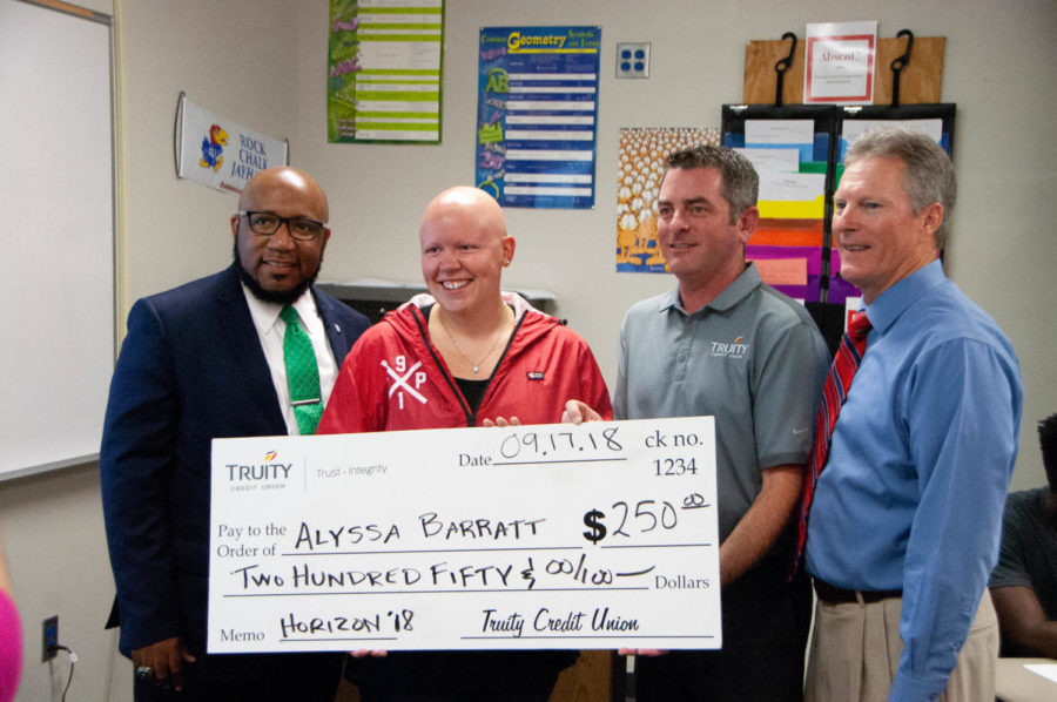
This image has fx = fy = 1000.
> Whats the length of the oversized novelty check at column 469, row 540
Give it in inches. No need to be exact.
~30 inches
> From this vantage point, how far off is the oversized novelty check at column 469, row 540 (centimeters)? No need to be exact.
~149 centimeters
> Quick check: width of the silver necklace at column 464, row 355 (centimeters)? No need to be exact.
~11 centimeters
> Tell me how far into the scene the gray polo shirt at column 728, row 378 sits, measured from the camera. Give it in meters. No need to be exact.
~1.72 meters
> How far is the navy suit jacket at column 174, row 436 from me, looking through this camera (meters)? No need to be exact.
~1.75 meters
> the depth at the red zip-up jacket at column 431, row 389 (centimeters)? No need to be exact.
~164 centimeters
